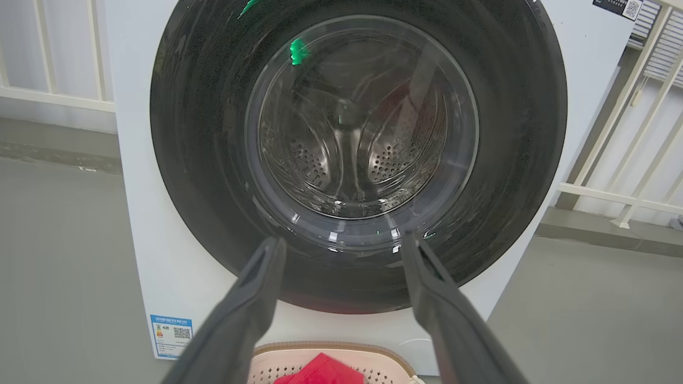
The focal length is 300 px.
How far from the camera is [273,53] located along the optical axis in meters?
0.308

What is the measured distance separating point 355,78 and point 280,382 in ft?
1.440

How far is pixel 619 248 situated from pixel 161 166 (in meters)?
1.643

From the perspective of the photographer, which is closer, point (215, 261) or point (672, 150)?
point (215, 261)

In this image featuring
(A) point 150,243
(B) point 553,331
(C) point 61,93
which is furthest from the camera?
(C) point 61,93

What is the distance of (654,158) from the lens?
106.7cm

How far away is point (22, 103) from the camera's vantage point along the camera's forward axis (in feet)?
3.454

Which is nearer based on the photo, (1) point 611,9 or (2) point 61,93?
(1) point 611,9

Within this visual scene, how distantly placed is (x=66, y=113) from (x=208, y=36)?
47.48 inches

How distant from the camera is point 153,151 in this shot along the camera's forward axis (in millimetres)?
345

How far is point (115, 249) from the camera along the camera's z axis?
74.7 centimetres

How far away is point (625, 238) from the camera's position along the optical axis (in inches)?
44.44

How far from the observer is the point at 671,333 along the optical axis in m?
0.789

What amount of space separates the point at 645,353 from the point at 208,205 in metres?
1.093

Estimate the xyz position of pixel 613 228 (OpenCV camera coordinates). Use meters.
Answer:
(1.129, 0.155, 1.166)

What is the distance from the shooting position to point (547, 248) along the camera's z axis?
1140 millimetres

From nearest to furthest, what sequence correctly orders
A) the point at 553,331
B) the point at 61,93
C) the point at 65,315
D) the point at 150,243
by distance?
the point at 150,243, the point at 65,315, the point at 553,331, the point at 61,93

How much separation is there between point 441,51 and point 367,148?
140 millimetres

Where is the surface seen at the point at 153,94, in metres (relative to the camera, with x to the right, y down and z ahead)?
(-0.184, -0.095, 0.293)

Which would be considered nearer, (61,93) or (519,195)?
(519,195)

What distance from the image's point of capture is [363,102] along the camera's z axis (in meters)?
0.354

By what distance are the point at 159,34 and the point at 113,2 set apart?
4.7 centimetres

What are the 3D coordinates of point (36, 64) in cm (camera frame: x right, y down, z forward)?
(-99.4, -41.7, 94.2)
